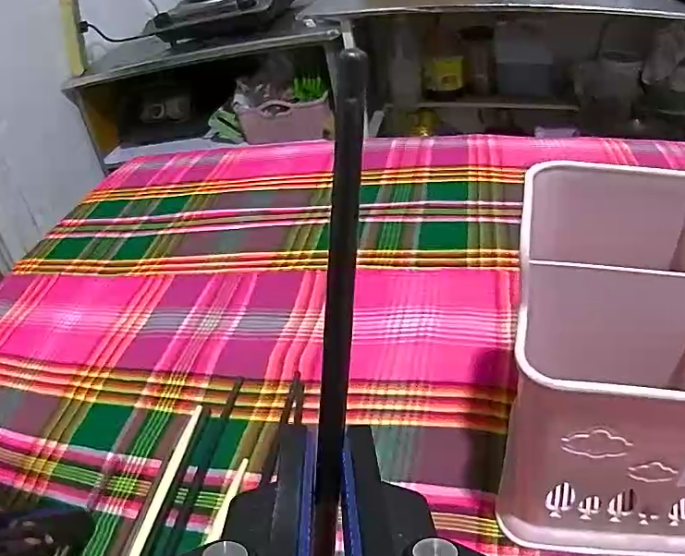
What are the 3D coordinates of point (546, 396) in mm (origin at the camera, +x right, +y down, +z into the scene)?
(68, 39, 177)

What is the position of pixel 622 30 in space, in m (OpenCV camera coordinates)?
(0.759, -0.675, 1.300)

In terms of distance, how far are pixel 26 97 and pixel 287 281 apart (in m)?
1.17

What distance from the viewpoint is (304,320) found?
38.6 centimetres

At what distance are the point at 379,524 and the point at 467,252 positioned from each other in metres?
0.34

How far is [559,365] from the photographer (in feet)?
0.72

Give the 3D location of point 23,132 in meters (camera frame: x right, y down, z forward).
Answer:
(-0.786, -0.371, 1.222)

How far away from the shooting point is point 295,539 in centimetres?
8.3

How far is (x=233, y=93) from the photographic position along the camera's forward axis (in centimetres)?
143.1

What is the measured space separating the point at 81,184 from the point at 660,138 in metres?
1.50

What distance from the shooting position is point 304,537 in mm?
84

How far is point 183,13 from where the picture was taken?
1226 millimetres

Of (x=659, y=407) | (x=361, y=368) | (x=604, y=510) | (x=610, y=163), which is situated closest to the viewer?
(x=659, y=407)

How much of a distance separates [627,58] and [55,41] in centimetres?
151.1

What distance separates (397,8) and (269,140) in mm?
446

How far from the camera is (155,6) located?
1.61 m

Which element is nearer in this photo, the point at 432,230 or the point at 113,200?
the point at 432,230

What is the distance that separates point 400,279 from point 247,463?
172 mm

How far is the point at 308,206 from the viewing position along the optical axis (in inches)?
20.29

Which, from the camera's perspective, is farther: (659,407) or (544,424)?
(544,424)

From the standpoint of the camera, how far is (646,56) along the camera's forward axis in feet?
4.28

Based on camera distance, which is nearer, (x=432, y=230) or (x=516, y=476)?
(x=516, y=476)

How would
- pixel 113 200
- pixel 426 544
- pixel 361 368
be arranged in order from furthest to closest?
pixel 113 200
pixel 361 368
pixel 426 544
